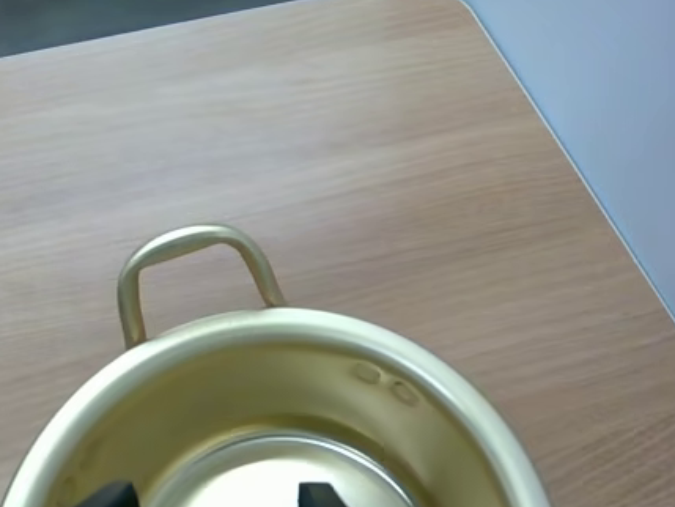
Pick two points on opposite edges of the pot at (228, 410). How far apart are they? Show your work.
Actual size ≈ 15.5 cm
Edges: (12, 484), (504, 422)
Size in pixels = √((504 − 12)² + (484 − 422)²) = 496 px
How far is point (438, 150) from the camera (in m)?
0.340
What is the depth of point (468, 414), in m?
0.197
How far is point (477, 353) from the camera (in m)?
0.280
